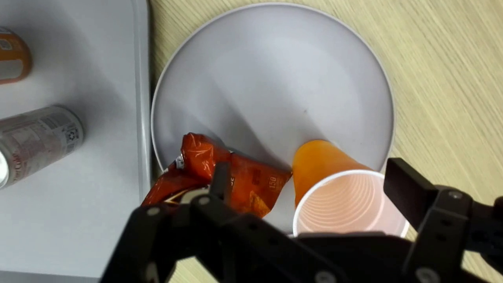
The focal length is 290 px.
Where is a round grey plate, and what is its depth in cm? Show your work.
Position in the image: (273, 81)
Opposite edges: (157, 85), (389, 87)
Size in pixels = sqrt((389 - 157)^2 + (87 - 85)^2) = 232 px
Real size ≈ 24.3 cm
Depth = focal length * real size / size in pixels = 290 * 24.3 / 232 = 30.4 cm
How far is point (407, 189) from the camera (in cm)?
13.6
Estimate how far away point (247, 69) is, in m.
0.307
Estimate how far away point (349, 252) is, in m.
0.086
